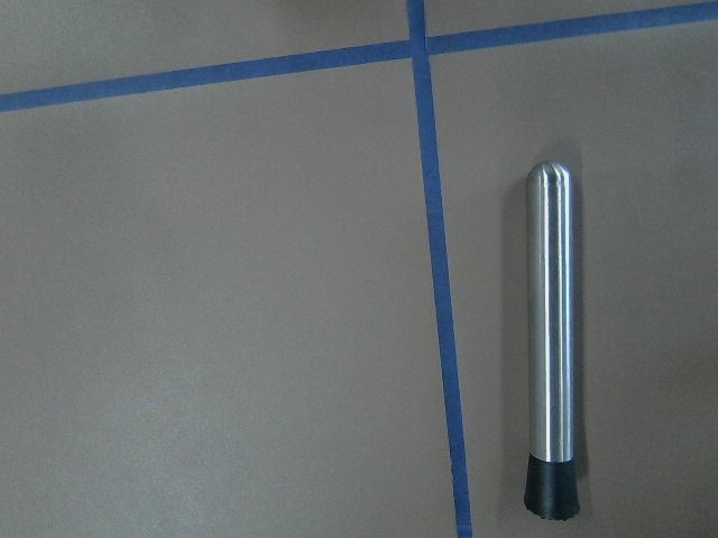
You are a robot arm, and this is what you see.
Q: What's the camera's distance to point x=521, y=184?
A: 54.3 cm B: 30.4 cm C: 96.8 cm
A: B
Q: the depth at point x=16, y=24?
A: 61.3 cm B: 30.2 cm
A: B
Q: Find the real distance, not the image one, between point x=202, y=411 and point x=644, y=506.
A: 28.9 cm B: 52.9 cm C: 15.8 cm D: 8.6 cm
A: A
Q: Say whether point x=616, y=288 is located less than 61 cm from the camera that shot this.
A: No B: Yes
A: B
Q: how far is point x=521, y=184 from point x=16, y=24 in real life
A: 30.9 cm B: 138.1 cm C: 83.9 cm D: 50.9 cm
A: A
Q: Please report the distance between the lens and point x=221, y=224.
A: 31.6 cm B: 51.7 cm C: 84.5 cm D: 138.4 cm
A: A
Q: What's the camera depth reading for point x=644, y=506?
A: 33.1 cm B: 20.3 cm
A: A
